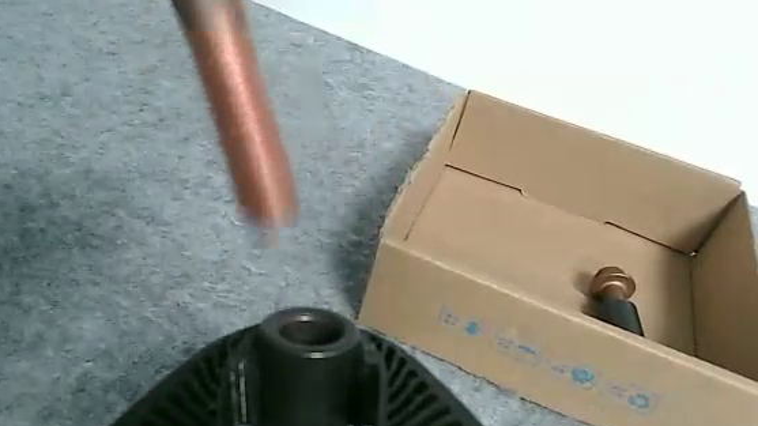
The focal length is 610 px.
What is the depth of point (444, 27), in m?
0.446
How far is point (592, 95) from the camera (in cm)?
41.6
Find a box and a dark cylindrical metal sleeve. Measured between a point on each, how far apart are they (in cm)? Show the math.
Box: at (520, 200), depth ≈ 35.5 cm
Dark cylindrical metal sleeve: at (305, 349), depth ≈ 11.1 cm
Offset across the image ≈ 11.7 cm
Depth offset = 35.5 - 11.1 = 24.4 cm
Distance = √(offset across the image² + depth offset²) = √(11.7² + 24.4²) = 27.1 cm
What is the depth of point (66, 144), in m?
0.321
